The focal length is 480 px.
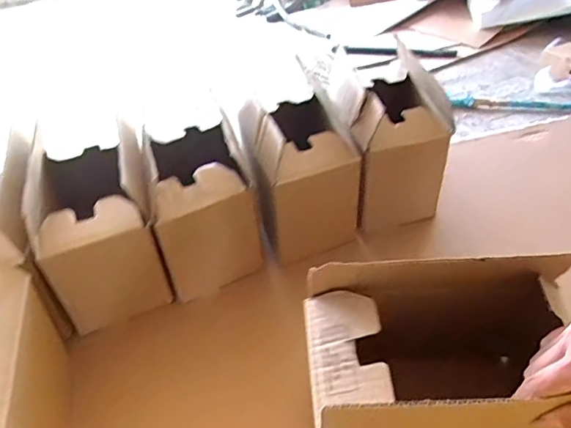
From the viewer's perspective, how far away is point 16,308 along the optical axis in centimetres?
48.7

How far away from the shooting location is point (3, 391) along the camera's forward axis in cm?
42.0

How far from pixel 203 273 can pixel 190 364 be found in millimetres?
139

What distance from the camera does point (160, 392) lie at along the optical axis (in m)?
0.69

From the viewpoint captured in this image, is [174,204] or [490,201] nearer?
[174,204]

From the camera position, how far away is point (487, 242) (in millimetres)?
1029

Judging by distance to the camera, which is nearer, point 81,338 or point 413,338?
point 413,338

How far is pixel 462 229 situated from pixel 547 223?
0.535ft

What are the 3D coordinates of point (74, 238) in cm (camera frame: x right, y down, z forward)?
(-24.8, 2.9, 56.2)

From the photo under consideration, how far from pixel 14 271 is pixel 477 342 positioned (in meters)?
0.51

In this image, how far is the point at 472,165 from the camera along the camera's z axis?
95.7 centimetres

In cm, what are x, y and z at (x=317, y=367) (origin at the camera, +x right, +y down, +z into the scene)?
(2.7, 13.0, 40.5)

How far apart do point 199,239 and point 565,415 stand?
46.6cm

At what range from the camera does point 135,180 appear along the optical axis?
1.867 ft

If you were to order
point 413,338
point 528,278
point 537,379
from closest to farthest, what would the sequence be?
point 537,379, point 528,278, point 413,338

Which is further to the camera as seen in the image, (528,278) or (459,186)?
(459,186)

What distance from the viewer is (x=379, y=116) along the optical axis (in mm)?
638

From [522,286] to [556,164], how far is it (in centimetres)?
56.5

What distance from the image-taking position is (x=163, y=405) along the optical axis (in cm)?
68.8

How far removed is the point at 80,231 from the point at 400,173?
437 millimetres

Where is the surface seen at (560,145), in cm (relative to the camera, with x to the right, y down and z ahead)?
(51.5, -12.8, 89.7)

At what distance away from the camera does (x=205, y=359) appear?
71.0 centimetres

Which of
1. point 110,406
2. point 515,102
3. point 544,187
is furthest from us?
point 515,102
